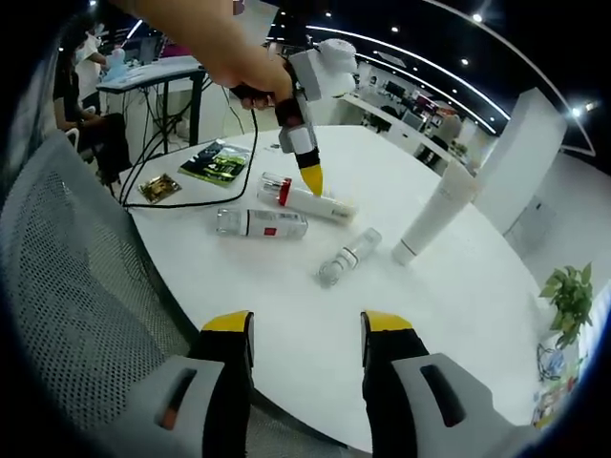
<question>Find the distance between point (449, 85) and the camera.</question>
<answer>Looks like 136.5 in.</answer>
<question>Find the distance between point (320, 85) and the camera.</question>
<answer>Looks like 7.1 in.</answer>
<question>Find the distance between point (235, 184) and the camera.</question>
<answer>Looks like 12.8 in.</answer>
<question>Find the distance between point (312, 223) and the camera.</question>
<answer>Looks like 12.5 in.</answer>
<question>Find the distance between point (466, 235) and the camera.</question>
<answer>Looks like 19.9 in.</answer>
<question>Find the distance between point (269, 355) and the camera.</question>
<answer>Looks like 6.4 in.</answer>
